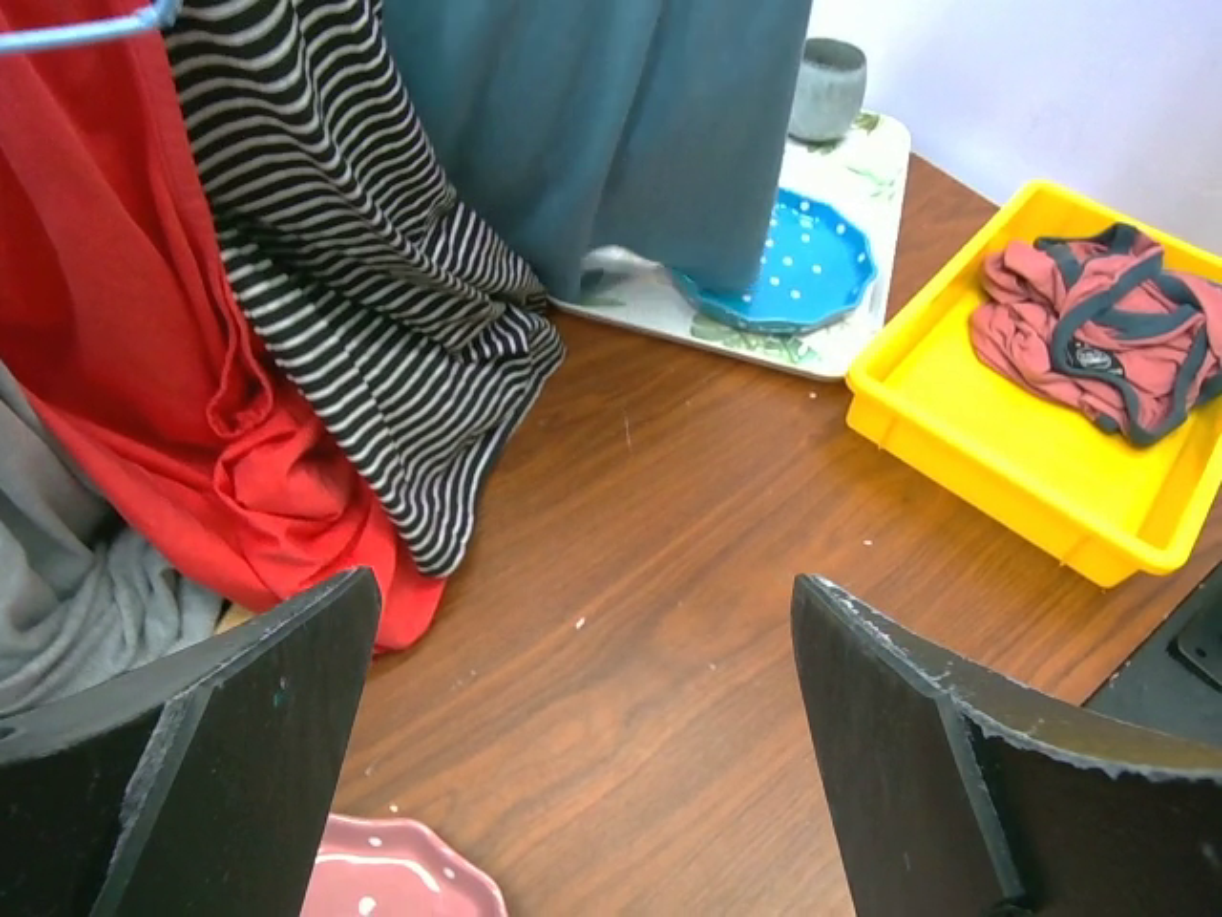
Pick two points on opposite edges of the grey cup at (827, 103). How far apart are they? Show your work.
Real size ≈ 10.8 cm
Edges: (820, 142), (839, 40)
Size in the image = √((839 − 820)² + (142 − 40)²) = 104 px
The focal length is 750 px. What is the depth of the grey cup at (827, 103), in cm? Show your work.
Depth = focal length × real size / size in the image = 750 × 10.8 / 104 = 77.9 cm
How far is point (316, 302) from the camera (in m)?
0.40
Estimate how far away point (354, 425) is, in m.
0.39
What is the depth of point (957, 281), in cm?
64.3
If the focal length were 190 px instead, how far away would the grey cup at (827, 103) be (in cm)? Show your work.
Depth = focal length × real size / size in the image = 190 × 10.8 / 104 = 19.7 cm
